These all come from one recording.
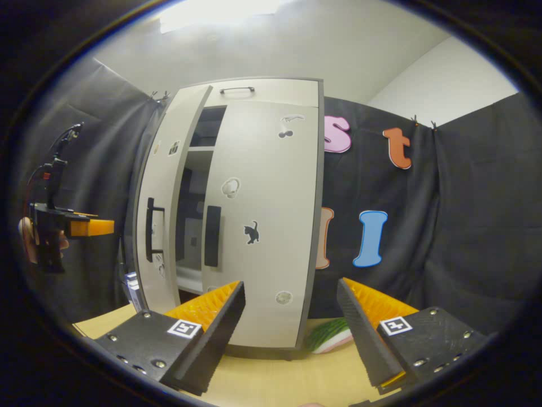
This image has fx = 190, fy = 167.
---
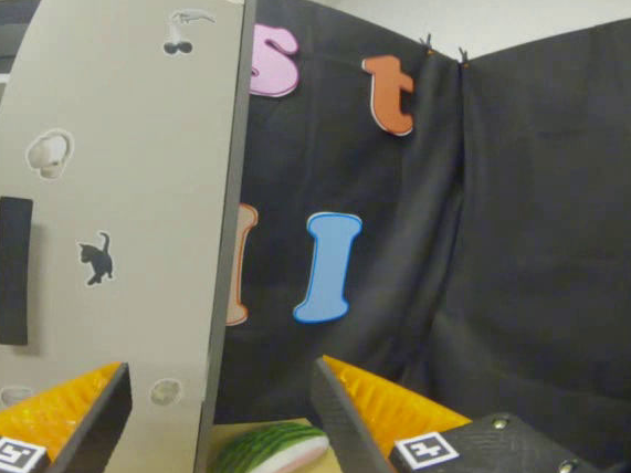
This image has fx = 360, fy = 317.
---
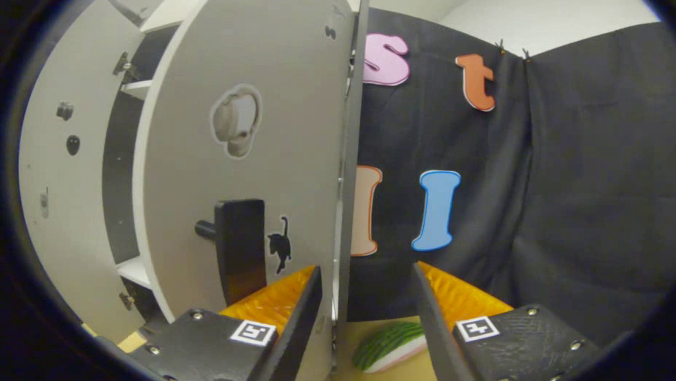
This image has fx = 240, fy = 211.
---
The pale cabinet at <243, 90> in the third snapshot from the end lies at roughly 0.505 meters from the camera.
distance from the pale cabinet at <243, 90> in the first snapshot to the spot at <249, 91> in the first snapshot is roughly 0.021 meters
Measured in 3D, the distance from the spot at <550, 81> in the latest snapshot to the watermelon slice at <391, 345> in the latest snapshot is 1.363 meters.
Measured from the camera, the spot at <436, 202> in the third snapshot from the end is 0.765 meters away.
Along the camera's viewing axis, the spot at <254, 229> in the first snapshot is 0.430 meters out.
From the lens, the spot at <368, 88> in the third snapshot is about 0.676 meters away.
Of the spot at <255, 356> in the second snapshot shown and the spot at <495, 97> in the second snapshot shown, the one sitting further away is the spot at <495, 97> in the second snapshot shown.
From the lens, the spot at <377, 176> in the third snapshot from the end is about 0.799 meters away.
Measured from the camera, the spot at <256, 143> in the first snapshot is 0.456 meters away.
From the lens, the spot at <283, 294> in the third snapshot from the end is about 0.411 meters away.
